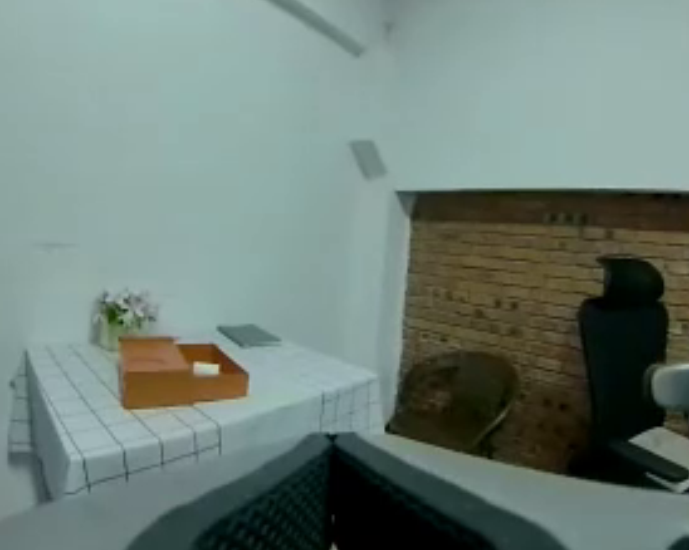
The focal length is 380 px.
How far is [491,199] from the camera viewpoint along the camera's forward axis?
1.74m

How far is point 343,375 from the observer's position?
1062mm

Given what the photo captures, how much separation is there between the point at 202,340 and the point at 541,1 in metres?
2.00

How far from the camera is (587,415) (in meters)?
1.48

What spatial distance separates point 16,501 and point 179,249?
95.6 cm

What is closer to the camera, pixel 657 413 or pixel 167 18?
pixel 167 18

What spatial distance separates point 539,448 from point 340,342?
1.08 meters

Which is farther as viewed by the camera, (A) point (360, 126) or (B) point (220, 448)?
(A) point (360, 126)

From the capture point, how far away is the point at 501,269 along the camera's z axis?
1.72 metres

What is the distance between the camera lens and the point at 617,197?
1389 mm

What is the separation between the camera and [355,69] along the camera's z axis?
5.883 feet

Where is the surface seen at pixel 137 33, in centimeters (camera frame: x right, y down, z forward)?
(-64.4, -75.4, 95.8)

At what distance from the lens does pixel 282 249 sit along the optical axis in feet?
5.13

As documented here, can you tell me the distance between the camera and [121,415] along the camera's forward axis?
2.094ft

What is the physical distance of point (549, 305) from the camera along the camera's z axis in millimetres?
1581

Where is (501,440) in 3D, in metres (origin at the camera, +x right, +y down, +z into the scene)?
(0.759, 0.804, 1.710)

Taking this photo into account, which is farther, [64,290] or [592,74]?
[592,74]

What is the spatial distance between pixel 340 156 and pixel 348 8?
0.75 metres

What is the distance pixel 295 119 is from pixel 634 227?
148.8cm

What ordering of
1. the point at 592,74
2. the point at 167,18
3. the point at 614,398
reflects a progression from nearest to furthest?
the point at 167,18 < the point at 614,398 < the point at 592,74

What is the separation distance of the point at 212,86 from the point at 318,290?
983mm

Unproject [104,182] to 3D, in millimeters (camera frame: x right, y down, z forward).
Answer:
(-703, -268, 973)

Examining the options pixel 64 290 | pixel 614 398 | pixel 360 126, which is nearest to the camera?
pixel 64 290
